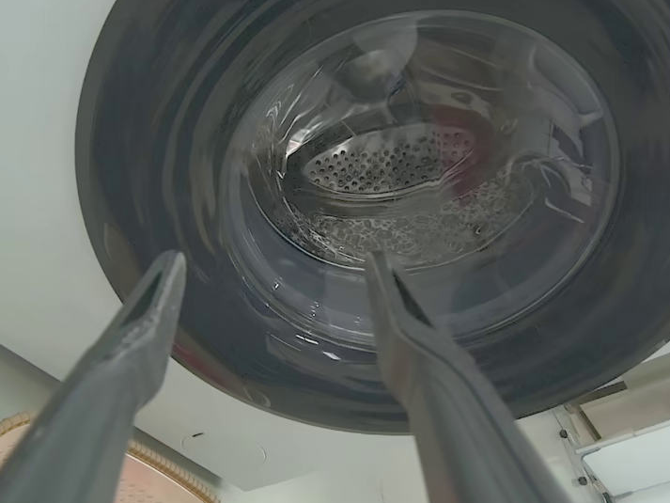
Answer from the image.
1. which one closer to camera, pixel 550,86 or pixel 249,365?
pixel 550,86
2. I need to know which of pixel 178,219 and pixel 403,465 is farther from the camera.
pixel 403,465
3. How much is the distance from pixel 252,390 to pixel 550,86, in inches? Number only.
14
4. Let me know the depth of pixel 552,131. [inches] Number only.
14
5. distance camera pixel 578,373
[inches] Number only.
18
